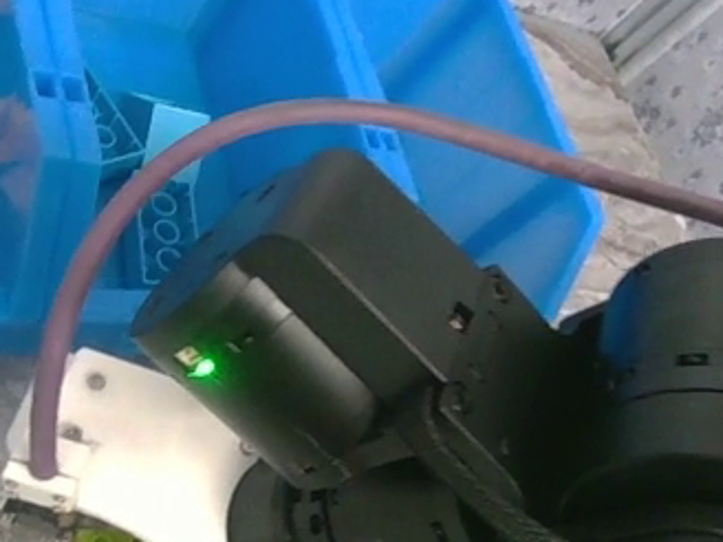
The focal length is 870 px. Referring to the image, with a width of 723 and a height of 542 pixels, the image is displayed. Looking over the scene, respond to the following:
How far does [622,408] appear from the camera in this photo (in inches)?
6.78

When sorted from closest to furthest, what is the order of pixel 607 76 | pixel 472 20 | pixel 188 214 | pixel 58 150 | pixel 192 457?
1. pixel 192 457
2. pixel 58 150
3. pixel 188 214
4. pixel 472 20
5. pixel 607 76

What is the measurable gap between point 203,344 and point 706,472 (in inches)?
4.14

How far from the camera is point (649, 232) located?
29.82 inches

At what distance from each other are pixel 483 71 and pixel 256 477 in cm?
35.9

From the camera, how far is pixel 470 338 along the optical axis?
19.7cm

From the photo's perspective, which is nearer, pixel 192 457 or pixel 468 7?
pixel 192 457

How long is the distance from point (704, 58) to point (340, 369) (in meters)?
0.816

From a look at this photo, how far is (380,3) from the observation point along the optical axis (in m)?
0.563

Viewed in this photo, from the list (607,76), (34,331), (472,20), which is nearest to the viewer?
(34,331)

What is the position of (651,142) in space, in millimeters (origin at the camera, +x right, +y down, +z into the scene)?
(302, -133, 933)

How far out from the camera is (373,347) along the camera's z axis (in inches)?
7.30

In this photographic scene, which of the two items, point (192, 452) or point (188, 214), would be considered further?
point (188, 214)

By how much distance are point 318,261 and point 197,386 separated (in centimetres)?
4.7

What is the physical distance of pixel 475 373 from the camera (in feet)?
0.635

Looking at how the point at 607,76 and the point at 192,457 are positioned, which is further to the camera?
the point at 607,76

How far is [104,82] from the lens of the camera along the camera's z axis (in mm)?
476

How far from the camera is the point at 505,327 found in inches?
8.21

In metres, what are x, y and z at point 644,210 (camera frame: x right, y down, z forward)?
(0.246, -0.051, 0.772)

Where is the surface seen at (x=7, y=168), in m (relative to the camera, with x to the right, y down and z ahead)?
(-0.132, -0.038, 0.321)

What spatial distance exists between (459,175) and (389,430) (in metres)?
0.383

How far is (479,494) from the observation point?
0.183m

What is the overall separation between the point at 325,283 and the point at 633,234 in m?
0.611
